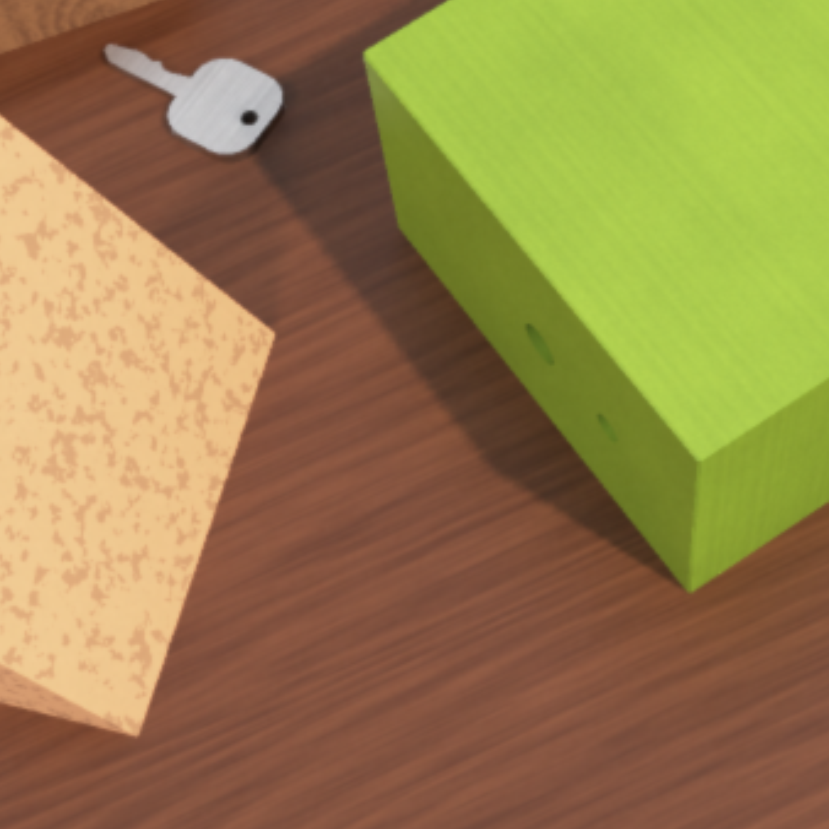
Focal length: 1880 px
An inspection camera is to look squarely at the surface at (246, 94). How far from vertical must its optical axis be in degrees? 0 degrees
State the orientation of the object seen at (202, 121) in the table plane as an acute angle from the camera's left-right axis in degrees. 34 degrees
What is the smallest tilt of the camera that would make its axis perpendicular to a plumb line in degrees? 63 degrees
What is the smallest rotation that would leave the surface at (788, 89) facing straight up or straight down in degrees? 0 degrees
